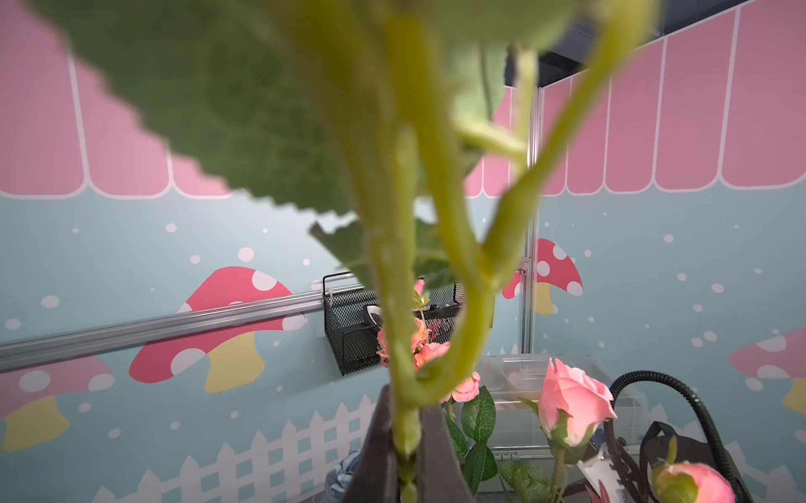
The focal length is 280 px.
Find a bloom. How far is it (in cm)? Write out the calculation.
Position in the image: (572, 393)
Edges: (550, 438), (590, 378)
Size in pixels = sqrt((590 - 550)**2 + (438 - 378)**2) = 72 px
Real size ~ 5.6 cm
Depth = focal length * real size / size in pixels = 280 * 5.6 / 72 = 21.8 cm
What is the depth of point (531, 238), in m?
0.94
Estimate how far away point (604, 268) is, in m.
0.75
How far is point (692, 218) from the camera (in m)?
0.59
